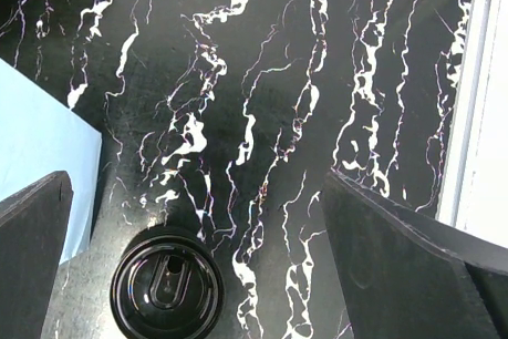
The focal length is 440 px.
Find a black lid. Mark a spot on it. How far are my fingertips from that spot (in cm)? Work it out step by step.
Where the fingertips would meet: pixel (195, 182), depth: about 14.9 cm
Black lid: pixel (167, 281), depth: about 35.1 cm
Forward = object depth - fingertip depth = 35.1 - 14.9 = 20.2 cm
Right of the fingertips: about -2.5 cm
Down from the fingertips: about 10.7 cm
Straight-line distance = sqrt(forward^2 + right^2 + down^2) = sqrt(20.2^2 + (-2.5)^2 + 10.7^2) = 23.0 cm
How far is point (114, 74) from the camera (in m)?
0.44
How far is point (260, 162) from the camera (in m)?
0.43
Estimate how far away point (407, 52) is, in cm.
46.2
